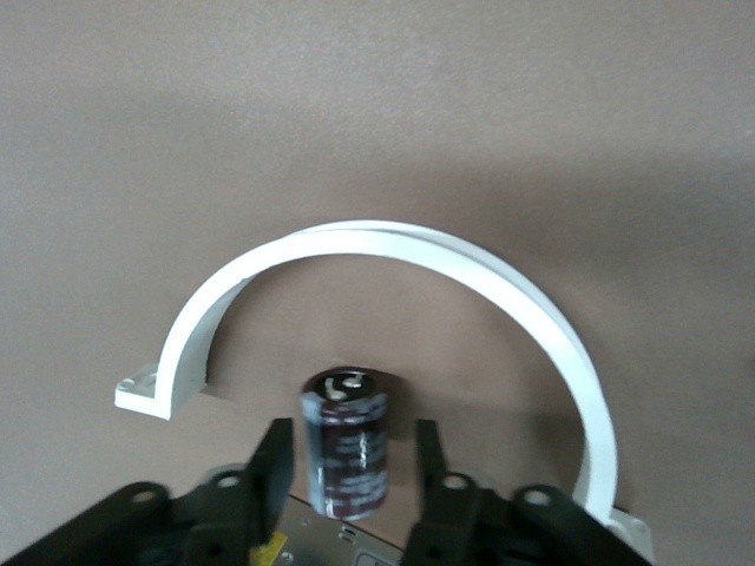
Q1. For moving the dark capacitor at <343, 460> to the white bracket at <389, 242>, state the direction in the image: up or down.
A1. up

Q2. Estimate the width of the dark capacitor at <343, 460>: is it below 2 inches? Yes or no?
A2. Yes

